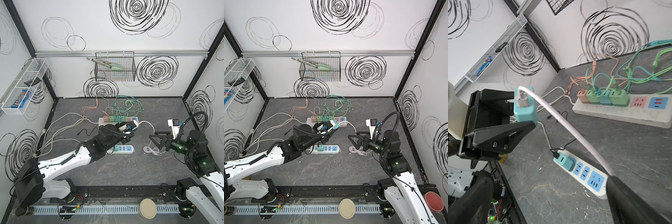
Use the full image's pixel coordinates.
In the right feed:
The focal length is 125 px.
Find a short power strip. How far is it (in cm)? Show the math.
Pixel: (588, 178)
Edges: (577, 180), (590, 164)
Apparent size = sqrt((590 - 577)^2 + (180 - 164)^2) = 21 px
Actual size: about 5.2 cm
Depth = focal length * actual size / apparent size = 125 * 5.2 / 21 = 31.0 cm
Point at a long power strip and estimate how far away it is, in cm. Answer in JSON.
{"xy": [625, 114], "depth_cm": 35.3}
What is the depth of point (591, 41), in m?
0.663
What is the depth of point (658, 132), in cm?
30.3
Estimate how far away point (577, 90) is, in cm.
63.1
